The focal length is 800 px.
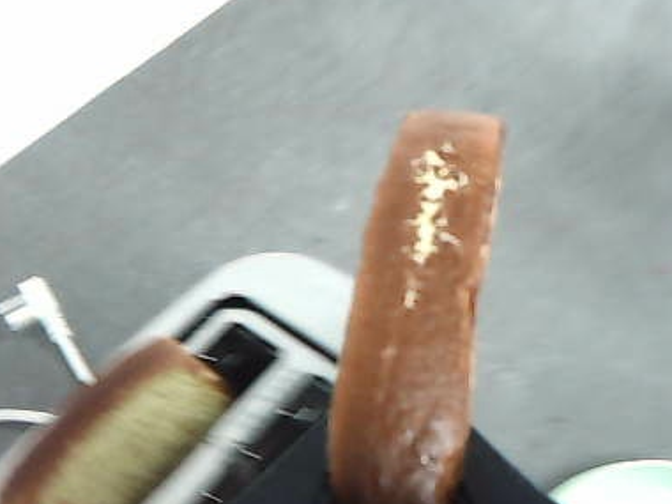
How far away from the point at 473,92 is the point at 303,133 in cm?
16.4

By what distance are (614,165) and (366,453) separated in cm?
63.8

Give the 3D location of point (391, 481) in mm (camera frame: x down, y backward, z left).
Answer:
(27, -92, -6)

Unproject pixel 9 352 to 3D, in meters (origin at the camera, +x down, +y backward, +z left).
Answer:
(0.076, -0.623, 0.244)

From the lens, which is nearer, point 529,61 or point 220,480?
point 220,480

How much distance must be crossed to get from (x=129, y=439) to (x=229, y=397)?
5.4 centimetres

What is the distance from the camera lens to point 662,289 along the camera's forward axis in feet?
1.971

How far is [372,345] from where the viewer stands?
96mm

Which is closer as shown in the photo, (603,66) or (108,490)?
(108,490)

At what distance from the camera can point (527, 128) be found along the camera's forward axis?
715 millimetres

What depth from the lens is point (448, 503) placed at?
3.72 inches

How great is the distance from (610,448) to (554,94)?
13.63 inches

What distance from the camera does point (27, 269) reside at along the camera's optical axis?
0.667 metres

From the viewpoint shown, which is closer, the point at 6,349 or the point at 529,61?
the point at 6,349

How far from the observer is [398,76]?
2.530ft

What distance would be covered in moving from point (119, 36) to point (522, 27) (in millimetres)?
391

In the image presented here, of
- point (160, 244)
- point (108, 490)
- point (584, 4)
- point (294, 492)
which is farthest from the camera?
point (584, 4)

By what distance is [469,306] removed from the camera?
3.87 inches

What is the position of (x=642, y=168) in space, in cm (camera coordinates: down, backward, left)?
(-7.1, -67.2, -26.2)

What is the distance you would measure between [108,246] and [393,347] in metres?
0.610

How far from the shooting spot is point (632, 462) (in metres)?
0.495

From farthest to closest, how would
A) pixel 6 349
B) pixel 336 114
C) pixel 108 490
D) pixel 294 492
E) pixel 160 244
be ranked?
pixel 336 114 → pixel 160 244 → pixel 6 349 → pixel 108 490 → pixel 294 492

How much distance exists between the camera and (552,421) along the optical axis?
54.8cm
